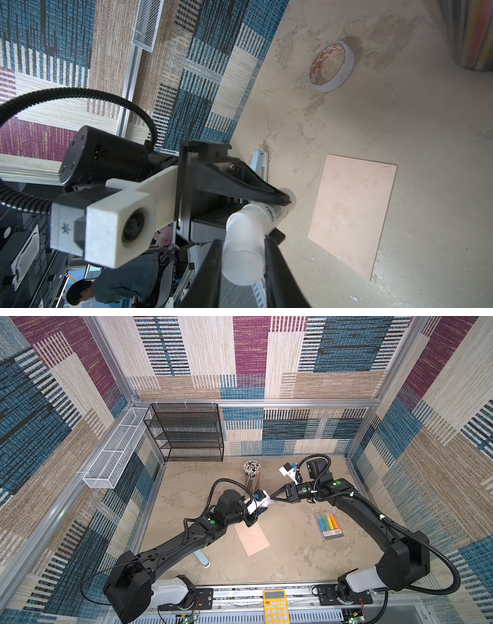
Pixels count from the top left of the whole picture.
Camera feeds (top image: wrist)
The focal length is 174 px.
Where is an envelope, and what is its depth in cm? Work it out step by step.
Location: (352, 213)
Edge pixels: (338, 259), (362, 159)
Size in pixels = sqrt((362 - 338)**2 + (259 - 159)**2) = 103 px
Real size ~ 16.2 cm
Depth = focal length * real size / size in pixels = 174 * 16.2 / 103 = 27.4 cm
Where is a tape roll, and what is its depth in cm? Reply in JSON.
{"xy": [332, 67], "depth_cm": 37.3}
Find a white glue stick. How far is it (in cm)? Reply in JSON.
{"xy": [271, 213], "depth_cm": 13.0}
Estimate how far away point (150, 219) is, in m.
0.115
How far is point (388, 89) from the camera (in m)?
0.275
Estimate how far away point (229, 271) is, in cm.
8.9
